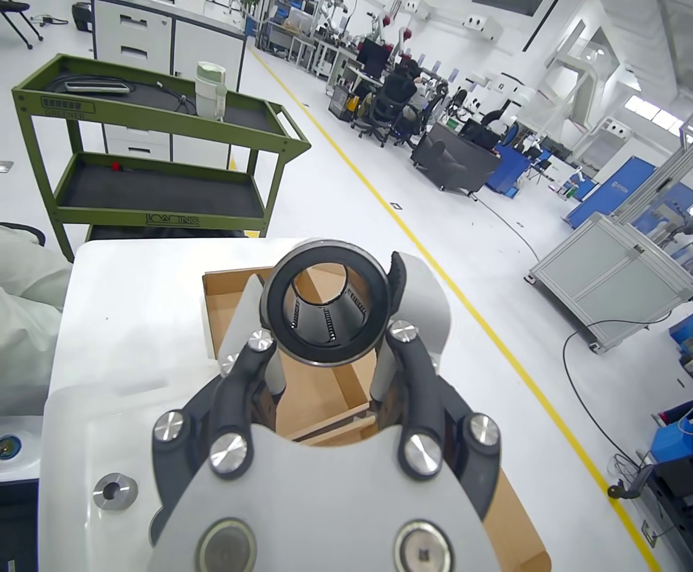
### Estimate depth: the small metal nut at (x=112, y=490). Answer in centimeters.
About 27.7 centimeters from the camera.

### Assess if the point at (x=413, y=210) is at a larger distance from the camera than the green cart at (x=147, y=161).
Yes.

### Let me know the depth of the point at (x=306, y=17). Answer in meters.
About 5.072 meters from the camera.

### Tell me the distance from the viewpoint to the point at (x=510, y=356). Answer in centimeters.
174.7 centimeters, roughly.

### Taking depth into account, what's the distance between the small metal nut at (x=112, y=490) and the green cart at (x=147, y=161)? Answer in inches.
About 45.2 inches.

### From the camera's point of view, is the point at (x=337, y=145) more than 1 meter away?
Yes.

